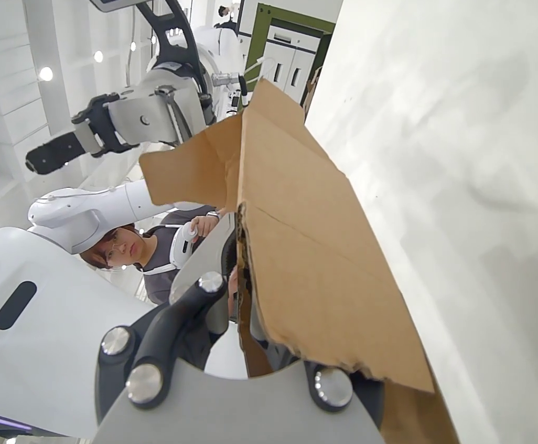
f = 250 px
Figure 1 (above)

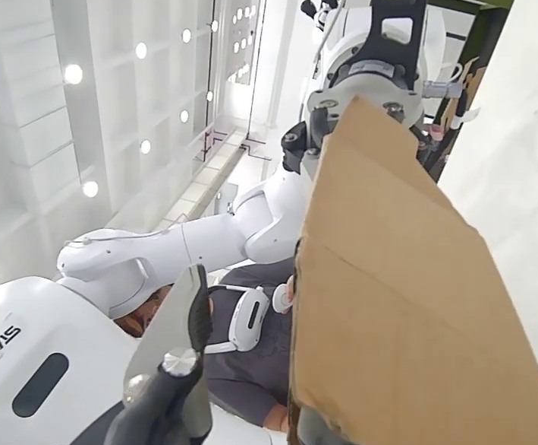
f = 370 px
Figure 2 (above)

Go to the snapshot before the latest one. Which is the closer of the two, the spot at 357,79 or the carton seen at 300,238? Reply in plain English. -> The carton seen at 300,238.
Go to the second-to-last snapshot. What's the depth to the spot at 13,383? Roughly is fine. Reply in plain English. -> Depth: 26 centimeters.
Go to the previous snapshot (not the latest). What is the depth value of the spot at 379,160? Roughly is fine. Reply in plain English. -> Estimated at 32 centimeters.
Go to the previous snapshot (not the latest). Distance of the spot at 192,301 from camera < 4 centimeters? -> Nope
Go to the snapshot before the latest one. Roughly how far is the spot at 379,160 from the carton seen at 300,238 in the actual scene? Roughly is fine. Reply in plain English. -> Estimated: 28 centimeters.
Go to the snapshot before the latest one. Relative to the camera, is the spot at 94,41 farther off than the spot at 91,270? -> Yep
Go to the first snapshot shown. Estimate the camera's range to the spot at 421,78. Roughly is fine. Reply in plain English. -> It's about 26 centimeters away.
